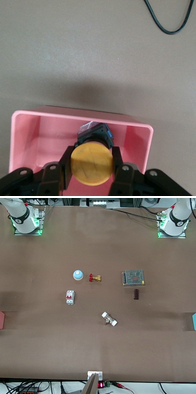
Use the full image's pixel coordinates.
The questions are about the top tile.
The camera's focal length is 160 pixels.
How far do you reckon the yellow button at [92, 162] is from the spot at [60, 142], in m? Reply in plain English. About 0.111 meters, straight-line.
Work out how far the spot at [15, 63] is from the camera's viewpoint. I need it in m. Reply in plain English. The camera is 0.217 meters from the spot at [15, 63].
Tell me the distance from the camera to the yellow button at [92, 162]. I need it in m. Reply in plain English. The depth is 0.136 meters.
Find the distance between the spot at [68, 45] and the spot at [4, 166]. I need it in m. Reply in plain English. My estimate is 0.197 meters.
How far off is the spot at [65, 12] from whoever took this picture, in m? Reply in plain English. I'd say 0.213 meters.
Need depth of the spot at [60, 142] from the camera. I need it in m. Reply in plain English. I'd say 0.234 meters.
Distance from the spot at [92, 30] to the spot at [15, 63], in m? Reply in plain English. About 0.114 meters.
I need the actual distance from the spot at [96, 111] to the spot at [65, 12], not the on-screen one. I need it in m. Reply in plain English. My estimate is 0.142 meters.
